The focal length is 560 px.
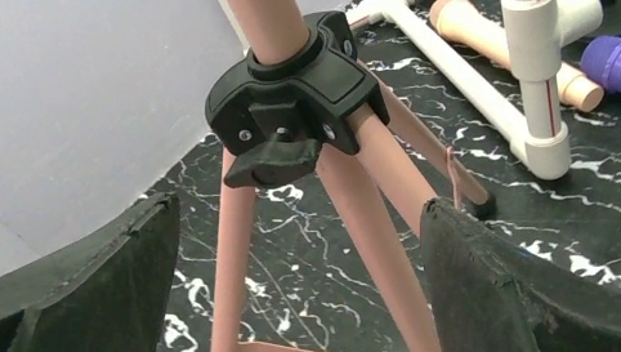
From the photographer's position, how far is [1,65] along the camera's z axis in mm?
534

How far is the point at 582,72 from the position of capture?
502 mm

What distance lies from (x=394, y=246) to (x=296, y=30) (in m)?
0.109

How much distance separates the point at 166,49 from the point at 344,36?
0.500 metres

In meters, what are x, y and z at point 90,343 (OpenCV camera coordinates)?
(-0.035, 0.026, 0.089)

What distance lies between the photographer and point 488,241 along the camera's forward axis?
0.109m

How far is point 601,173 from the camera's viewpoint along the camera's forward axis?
451mm

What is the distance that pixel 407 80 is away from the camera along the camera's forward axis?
0.631 metres

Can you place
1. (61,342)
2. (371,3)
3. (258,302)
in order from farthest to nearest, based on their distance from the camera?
(371,3) > (258,302) > (61,342)

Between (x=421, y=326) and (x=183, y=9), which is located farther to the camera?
(x=183, y=9)

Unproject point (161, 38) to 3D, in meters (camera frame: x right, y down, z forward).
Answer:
(-0.173, -0.160, 0.637)

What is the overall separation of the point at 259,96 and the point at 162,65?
0.512 m

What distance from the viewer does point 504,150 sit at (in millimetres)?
505

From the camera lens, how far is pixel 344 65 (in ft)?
0.542

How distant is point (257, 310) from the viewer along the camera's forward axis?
1.597ft

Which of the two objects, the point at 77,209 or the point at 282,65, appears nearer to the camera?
the point at 282,65

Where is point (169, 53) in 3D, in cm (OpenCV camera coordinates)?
(-16.7, -14.5, 64.9)

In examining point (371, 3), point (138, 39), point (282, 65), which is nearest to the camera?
point (282, 65)

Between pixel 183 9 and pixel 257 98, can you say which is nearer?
pixel 257 98

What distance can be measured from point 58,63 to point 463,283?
56.1cm

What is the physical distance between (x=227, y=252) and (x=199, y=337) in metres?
0.288

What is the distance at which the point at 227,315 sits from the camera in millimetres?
256

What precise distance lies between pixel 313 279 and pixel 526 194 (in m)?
0.192
